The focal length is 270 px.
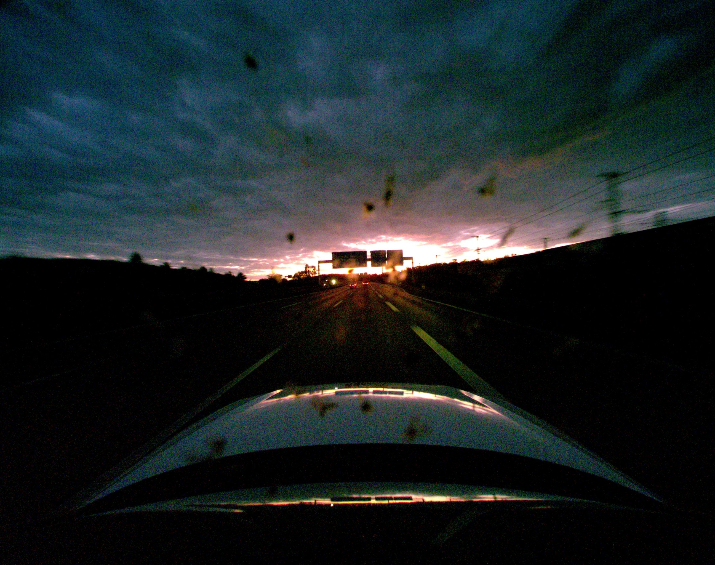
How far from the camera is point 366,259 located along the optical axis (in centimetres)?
6869

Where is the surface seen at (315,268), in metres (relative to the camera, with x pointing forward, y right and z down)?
(68.16, -12.07, -3.15)

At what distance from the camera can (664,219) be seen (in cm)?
3616

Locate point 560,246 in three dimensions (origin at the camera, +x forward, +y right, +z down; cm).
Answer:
(2900, 2143, -364)

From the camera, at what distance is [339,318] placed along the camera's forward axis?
11706 millimetres

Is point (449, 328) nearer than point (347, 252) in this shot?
Yes

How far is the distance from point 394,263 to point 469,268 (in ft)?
70.5

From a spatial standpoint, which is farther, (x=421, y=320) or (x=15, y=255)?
(x=15, y=255)

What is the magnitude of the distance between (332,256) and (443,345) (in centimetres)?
6323

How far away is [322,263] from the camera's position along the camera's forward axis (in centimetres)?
6923

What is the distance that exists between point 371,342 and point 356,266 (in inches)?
2441

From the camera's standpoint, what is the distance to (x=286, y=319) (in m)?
12.1

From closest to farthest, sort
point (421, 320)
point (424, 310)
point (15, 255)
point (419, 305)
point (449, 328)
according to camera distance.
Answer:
point (449, 328)
point (421, 320)
point (424, 310)
point (419, 305)
point (15, 255)

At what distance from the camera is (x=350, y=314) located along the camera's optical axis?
13.5 meters

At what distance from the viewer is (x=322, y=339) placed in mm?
7330

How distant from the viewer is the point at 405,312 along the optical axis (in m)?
13.4

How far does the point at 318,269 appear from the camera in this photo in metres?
69.0

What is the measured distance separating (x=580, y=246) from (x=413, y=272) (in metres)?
43.5

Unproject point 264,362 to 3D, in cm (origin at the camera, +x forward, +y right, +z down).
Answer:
(536, -196, 160)

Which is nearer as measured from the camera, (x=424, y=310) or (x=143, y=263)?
(x=424, y=310)

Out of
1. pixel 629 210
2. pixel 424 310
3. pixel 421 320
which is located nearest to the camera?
pixel 421 320

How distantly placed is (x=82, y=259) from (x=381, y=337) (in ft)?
201

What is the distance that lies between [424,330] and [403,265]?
61069 millimetres
